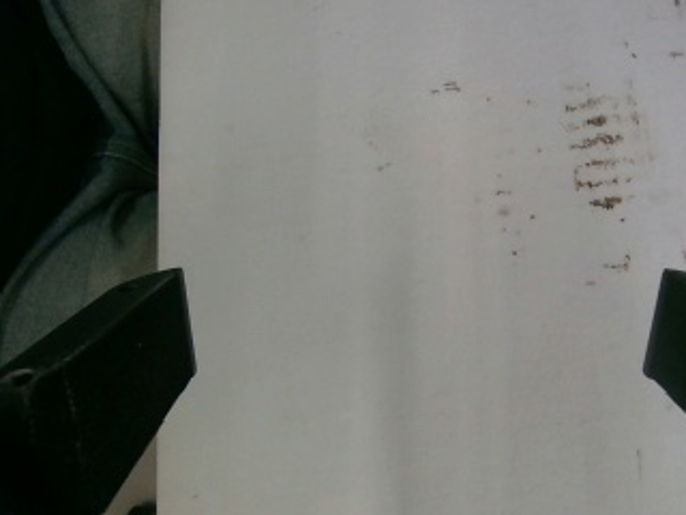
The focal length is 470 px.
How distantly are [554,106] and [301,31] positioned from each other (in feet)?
0.48

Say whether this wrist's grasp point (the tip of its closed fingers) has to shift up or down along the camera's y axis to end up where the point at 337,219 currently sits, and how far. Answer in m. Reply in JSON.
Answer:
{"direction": "up", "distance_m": 0.026}

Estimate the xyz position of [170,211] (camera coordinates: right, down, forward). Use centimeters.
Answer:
(-9.1, -2.4, 25.4)

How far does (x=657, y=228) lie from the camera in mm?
230

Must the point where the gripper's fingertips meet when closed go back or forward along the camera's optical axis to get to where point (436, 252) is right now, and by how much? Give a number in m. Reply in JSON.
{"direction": "forward", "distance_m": 0.127}

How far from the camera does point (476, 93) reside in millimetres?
249

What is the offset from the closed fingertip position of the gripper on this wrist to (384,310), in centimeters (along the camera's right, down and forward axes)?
(0.5, 2.0, 12.5)

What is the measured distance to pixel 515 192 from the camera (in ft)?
0.79

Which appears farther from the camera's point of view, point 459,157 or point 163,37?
point 163,37

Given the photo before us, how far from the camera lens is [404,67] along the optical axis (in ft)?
0.83

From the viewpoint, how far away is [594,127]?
0.788 feet

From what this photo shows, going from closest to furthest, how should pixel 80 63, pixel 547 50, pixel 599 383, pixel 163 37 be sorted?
pixel 599 383
pixel 547 50
pixel 163 37
pixel 80 63

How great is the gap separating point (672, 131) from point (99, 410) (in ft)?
0.93

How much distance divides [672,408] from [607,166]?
0.13 m

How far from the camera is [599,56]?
24.6cm

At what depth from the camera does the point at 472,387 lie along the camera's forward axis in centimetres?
22.7

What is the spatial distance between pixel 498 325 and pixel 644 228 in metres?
0.09

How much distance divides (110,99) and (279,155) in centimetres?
20.0

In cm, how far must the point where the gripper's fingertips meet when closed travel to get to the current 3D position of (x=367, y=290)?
12.8

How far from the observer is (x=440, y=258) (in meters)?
0.24

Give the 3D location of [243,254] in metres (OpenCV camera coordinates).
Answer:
(-0.051, -0.002, 0.247)

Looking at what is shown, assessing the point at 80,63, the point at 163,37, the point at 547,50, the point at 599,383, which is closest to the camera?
the point at 599,383

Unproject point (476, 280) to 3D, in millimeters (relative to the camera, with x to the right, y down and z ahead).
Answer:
(69, 12, 235)

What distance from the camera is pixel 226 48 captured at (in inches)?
10.43

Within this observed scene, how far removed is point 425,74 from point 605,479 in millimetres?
227

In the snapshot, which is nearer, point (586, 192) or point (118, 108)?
point (586, 192)
